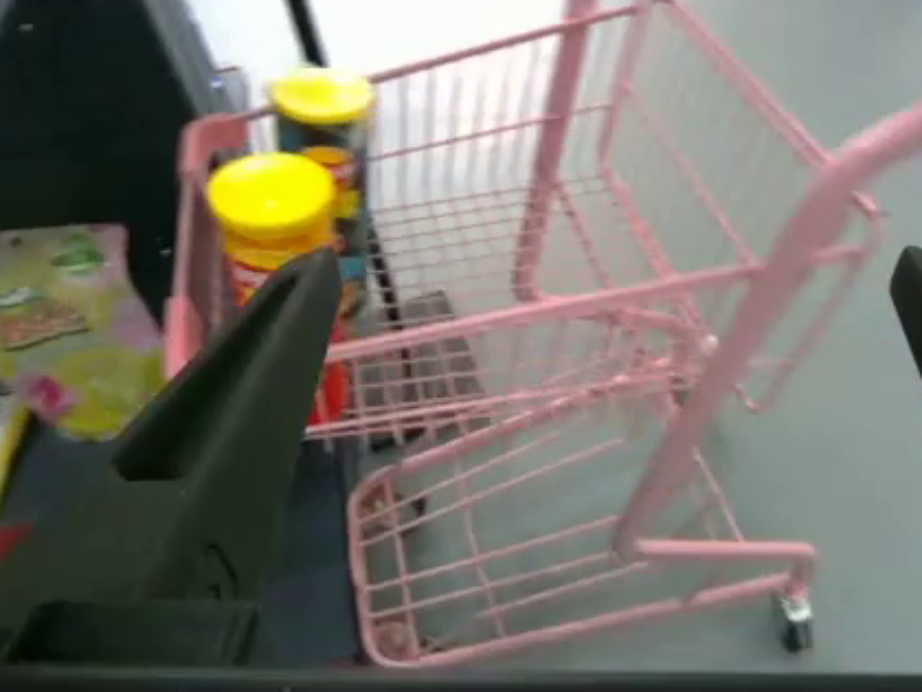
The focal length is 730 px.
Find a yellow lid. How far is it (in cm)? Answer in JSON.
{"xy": [319, 95], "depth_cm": 50.6}
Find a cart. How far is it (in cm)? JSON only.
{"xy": [499, 561], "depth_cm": 106.1}
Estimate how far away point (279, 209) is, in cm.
41.3
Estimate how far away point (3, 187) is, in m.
0.696
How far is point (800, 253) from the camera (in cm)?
43.5
